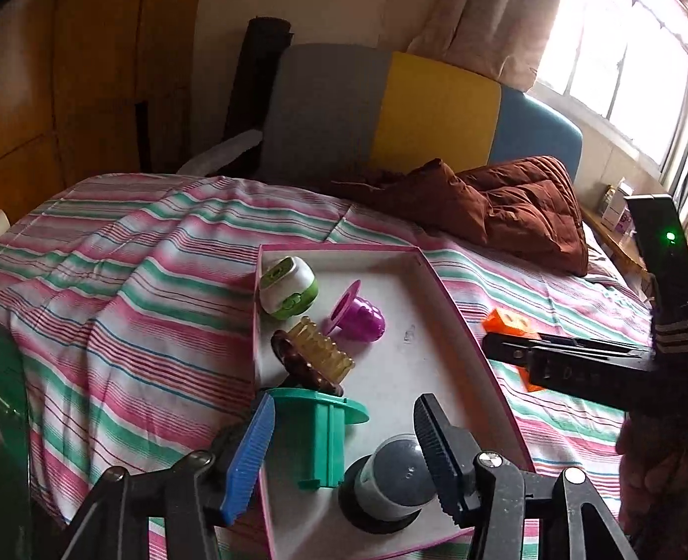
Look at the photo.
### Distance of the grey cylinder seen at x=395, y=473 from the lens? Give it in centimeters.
Approximately 12.4 cm.

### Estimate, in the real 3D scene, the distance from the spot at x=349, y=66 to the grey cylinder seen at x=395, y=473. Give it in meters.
The distance is about 1.054 m.

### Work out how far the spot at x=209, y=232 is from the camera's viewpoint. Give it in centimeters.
The depth is 38.3 cm.

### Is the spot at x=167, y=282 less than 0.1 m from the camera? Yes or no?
no

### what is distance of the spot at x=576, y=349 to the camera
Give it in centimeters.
Roughly 12.2 cm from the viewpoint.

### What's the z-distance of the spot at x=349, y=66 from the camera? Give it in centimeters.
Around 82.0 cm.

